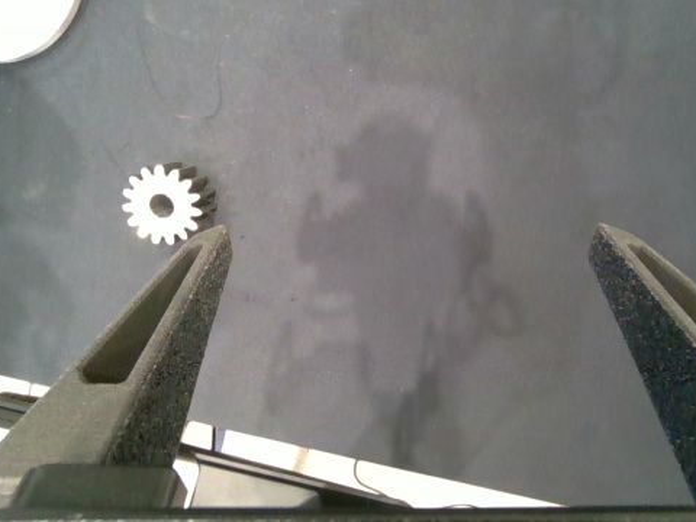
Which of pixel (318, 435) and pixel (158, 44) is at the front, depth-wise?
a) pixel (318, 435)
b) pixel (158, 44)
b)
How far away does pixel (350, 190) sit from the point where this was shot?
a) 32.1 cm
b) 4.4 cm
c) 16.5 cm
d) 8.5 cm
a)
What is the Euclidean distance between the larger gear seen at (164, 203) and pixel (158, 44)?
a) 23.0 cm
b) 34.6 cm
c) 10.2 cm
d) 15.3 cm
c)
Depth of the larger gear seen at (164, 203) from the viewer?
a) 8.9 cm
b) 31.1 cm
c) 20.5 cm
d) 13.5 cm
b)
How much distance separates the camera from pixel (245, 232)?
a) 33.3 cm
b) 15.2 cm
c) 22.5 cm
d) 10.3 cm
a)
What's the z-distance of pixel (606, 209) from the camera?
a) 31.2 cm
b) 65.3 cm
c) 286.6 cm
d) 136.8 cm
a)
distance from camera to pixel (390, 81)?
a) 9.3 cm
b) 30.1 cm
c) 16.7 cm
b)
